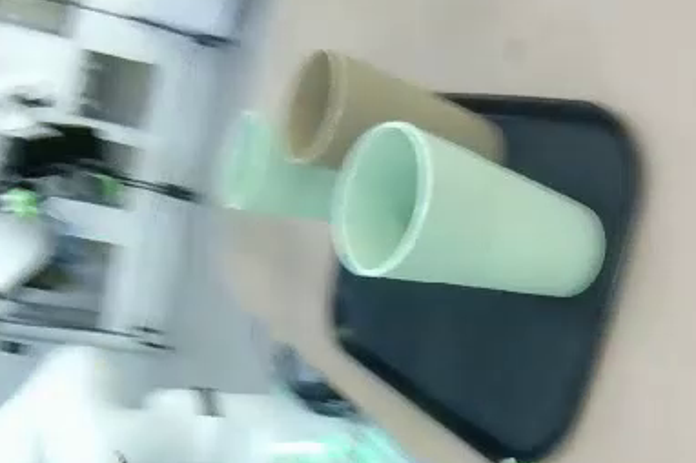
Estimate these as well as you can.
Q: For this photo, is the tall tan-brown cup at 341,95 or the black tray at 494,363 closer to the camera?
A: tall tan-brown cup
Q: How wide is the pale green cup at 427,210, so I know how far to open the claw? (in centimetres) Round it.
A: 7
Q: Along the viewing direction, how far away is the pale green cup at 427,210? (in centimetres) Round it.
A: 33
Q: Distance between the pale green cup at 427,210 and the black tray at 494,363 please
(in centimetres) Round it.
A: 20
